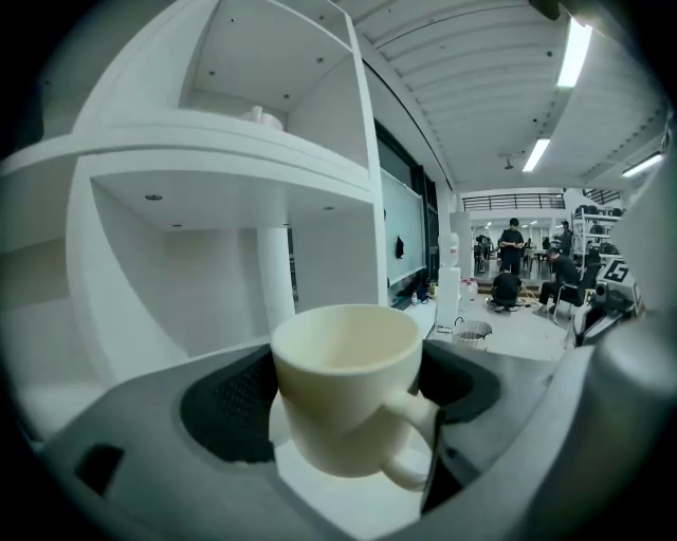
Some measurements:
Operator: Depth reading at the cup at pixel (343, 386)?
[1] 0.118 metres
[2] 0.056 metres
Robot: 2
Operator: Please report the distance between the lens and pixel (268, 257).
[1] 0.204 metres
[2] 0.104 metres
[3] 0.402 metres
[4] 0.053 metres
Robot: 3
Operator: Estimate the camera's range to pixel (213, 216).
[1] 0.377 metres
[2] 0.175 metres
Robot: 2
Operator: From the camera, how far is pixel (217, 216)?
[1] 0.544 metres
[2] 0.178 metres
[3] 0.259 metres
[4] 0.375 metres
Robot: 2
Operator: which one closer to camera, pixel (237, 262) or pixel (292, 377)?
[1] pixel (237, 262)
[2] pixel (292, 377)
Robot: 2
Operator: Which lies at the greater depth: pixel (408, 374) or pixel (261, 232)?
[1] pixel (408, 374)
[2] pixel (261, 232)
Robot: 2
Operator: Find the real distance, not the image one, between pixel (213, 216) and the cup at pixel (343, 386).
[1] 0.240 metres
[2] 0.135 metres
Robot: 1
